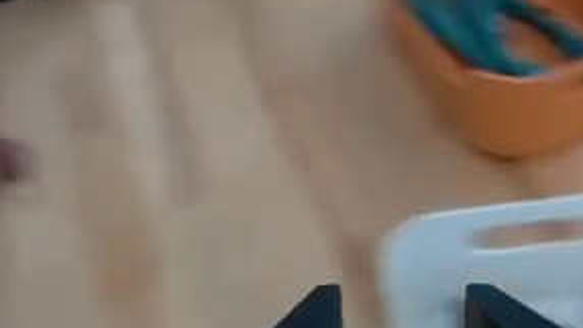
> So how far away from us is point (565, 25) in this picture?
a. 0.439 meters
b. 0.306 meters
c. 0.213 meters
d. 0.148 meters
a
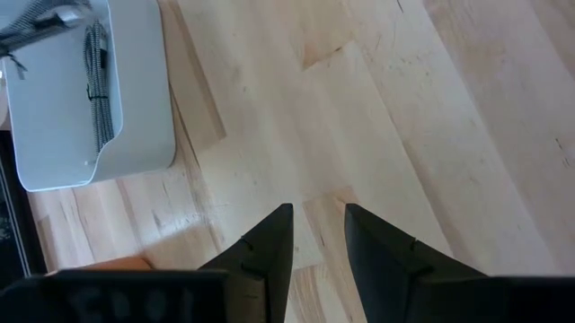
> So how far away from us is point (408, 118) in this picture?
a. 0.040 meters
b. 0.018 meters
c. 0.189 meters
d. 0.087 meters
c
